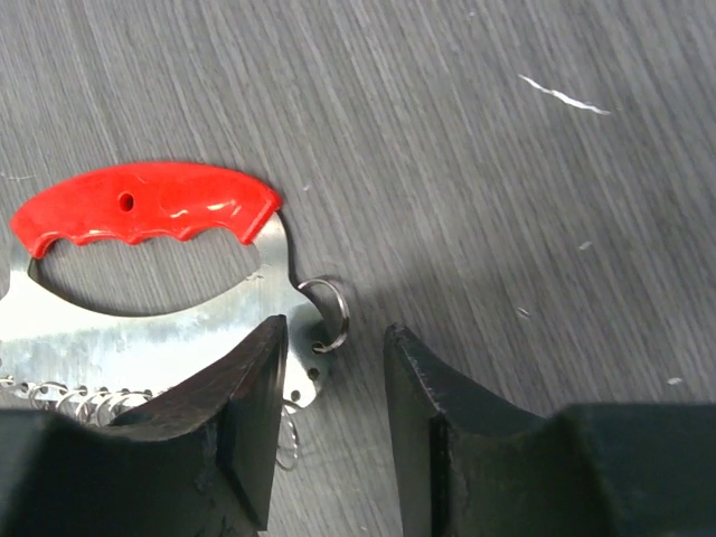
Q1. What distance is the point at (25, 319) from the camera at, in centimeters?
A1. Estimated at 19 centimeters.

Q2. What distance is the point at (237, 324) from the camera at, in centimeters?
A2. Estimated at 17 centimeters.

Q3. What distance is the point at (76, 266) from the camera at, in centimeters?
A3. Estimated at 19 centimeters.

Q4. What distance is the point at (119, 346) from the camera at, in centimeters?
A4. Estimated at 18 centimeters.

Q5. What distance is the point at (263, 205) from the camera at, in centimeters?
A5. Estimated at 16 centimeters.

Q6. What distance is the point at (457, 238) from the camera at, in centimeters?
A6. Estimated at 15 centimeters.

